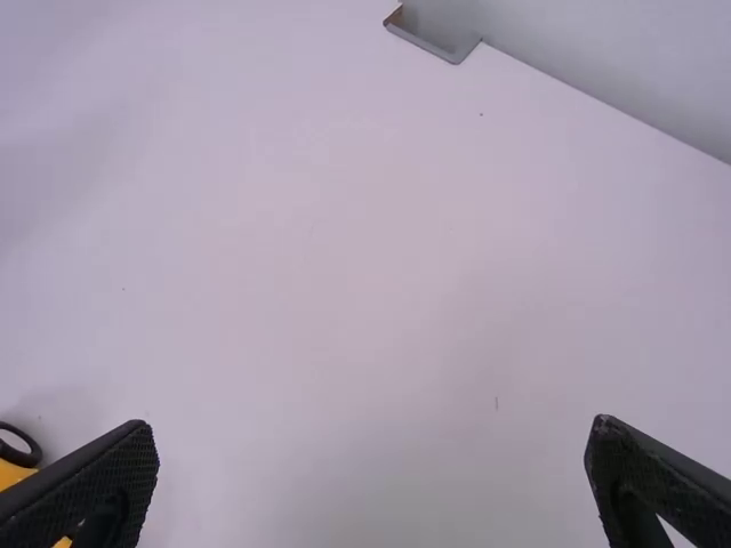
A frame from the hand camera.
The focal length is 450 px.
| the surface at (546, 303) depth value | 0.230 m |
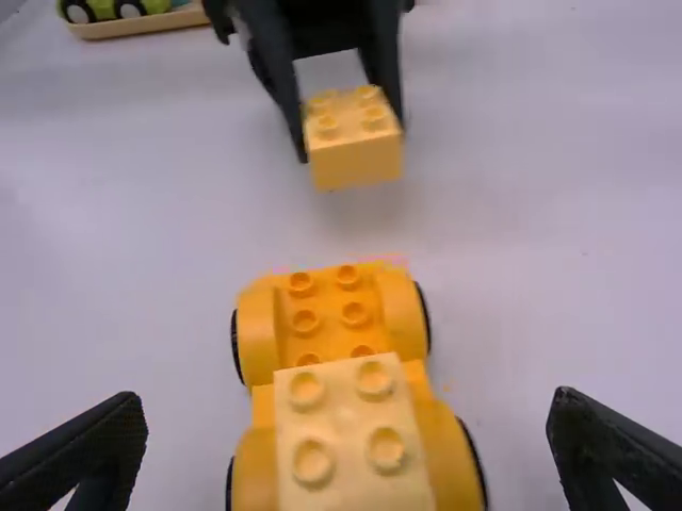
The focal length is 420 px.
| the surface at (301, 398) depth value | 0.097 m |
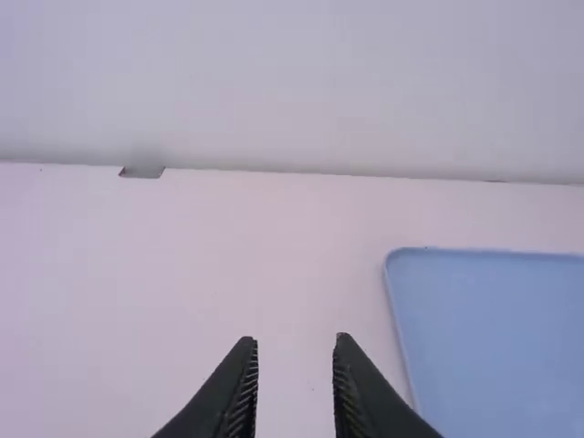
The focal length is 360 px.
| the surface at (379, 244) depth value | 0.453 m |
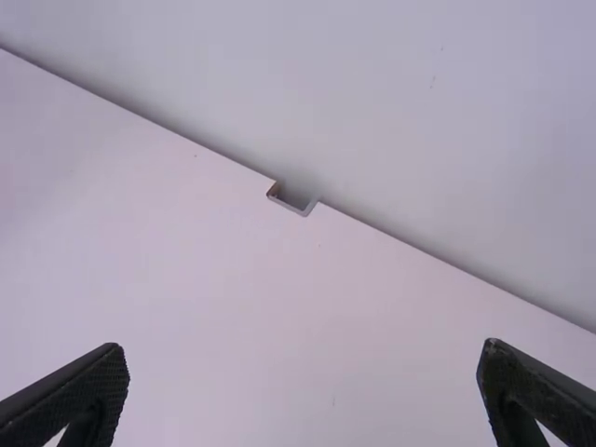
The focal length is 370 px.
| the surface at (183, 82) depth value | 0.491 m |
